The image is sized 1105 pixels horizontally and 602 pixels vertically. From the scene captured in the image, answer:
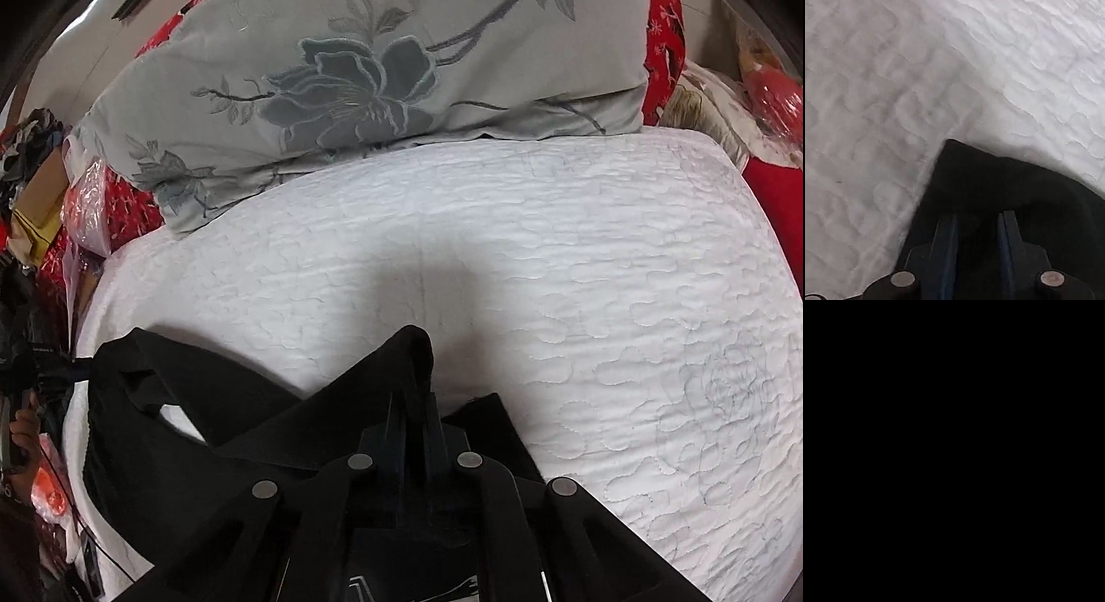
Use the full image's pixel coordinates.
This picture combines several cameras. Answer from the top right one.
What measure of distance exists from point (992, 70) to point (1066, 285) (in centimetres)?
12.3

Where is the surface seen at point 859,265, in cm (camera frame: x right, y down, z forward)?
(-4.6, 5.4, 13.3)

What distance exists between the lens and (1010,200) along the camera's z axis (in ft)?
0.492

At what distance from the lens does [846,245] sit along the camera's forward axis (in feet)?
0.433

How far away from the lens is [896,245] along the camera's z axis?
5.48 inches

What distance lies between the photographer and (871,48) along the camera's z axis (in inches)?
5.66

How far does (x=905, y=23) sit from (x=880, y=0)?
0.020 meters

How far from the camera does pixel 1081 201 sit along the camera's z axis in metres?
0.161

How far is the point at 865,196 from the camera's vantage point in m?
0.137

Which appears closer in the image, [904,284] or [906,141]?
[904,284]

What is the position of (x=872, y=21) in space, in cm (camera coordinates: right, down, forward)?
(-4.4, -6.6, 14.5)

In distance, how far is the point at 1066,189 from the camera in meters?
0.158

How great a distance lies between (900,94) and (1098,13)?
0.172m

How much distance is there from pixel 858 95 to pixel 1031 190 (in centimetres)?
9.9

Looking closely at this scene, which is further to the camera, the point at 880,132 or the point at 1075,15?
the point at 1075,15

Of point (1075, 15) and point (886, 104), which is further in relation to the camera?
point (1075, 15)

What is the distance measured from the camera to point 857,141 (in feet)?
0.453
